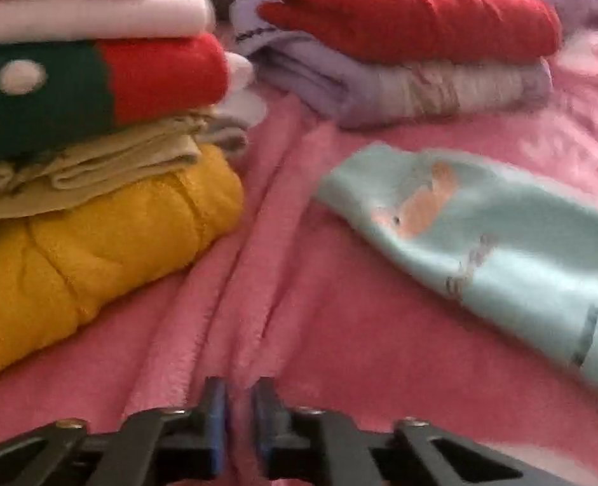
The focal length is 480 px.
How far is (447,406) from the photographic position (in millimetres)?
152

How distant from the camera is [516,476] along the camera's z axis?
68 mm

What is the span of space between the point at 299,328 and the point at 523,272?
99 millimetres

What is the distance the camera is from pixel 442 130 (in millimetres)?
319

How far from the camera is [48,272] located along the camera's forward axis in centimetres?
16.7

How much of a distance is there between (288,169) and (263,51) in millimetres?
152

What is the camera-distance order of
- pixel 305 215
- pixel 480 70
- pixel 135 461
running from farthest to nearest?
1. pixel 480 70
2. pixel 305 215
3. pixel 135 461

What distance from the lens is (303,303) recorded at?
0.612ft

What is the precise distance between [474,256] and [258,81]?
0.254m

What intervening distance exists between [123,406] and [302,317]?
0.075 meters

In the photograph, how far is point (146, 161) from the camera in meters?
0.188

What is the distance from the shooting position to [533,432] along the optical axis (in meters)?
0.142

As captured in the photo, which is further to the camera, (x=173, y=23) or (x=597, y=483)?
(x=173, y=23)

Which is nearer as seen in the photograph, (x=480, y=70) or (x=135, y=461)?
(x=135, y=461)

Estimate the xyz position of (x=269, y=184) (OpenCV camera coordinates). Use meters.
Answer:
(-0.016, -0.032, 0.259)

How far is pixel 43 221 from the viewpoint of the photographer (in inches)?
6.72

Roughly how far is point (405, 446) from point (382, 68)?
0.876 ft

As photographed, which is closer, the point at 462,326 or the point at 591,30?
the point at 462,326

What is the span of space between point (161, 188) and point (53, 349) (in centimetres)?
8.3

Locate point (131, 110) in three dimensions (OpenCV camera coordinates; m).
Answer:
(-0.063, -0.052, 0.170)

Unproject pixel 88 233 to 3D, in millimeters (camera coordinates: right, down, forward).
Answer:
(-84, -5, 177)

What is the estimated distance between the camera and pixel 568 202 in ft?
0.675

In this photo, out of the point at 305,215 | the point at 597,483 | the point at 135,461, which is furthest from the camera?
the point at 305,215
